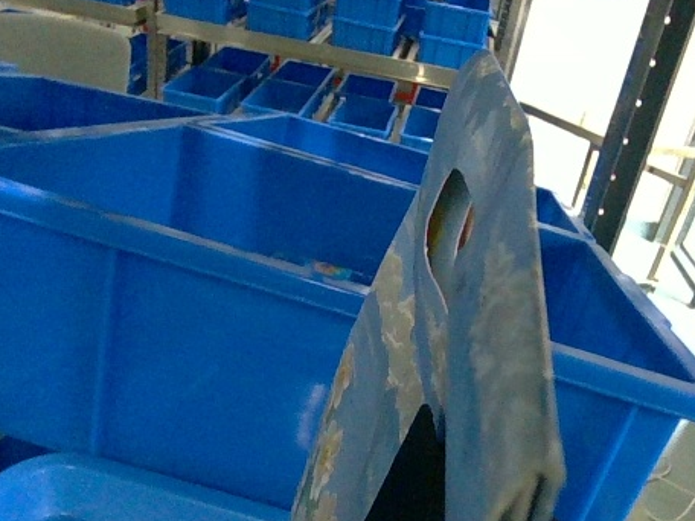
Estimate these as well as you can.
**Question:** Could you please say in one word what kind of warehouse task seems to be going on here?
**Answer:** Picking

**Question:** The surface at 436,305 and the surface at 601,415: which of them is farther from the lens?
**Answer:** The surface at 601,415.

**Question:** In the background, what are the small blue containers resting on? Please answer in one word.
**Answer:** Shelves

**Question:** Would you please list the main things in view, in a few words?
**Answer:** Patterned pouch-like item, blue bins, shelving, dark metal post, railing

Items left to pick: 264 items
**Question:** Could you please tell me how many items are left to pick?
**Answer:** 264 items

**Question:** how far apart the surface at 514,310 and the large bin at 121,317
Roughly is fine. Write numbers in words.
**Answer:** Thirty centimetres.

